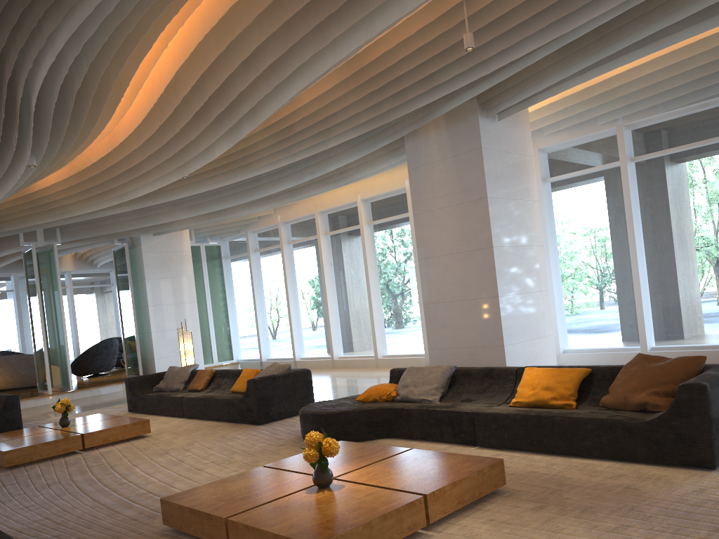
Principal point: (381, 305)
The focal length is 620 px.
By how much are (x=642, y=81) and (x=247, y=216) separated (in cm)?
978

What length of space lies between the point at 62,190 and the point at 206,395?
4.88 m

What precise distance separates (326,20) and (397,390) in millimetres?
3539

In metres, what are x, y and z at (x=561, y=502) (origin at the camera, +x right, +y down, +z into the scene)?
(1.09, 1.19, 3.77)

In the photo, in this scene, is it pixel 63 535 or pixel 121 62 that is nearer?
pixel 63 535

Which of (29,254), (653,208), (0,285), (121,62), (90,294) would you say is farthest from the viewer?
(90,294)

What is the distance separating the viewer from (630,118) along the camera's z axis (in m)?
8.89

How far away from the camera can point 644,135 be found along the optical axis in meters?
8.98

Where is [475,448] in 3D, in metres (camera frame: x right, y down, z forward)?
(0.80, 1.22, 5.29)

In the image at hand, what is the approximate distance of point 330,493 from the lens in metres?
3.75

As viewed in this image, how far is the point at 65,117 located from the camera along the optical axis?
689cm

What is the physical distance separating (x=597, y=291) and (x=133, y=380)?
7528 mm

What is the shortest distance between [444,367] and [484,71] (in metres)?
3.00

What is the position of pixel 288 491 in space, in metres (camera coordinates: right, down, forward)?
(-0.58, 1.16, 3.89)

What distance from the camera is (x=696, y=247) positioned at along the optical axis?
8628 mm

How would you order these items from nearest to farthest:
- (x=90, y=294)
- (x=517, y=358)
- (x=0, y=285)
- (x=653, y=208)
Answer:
(x=517, y=358) < (x=653, y=208) < (x=0, y=285) < (x=90, y=294)

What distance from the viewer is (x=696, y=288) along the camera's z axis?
28.4ft

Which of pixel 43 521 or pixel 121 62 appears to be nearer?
pixel 43 521

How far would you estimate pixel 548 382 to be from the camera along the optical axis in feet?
17.2

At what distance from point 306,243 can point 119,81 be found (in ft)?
25.3

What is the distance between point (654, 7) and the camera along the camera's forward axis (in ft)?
18.1

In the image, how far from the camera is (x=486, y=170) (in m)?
7.81
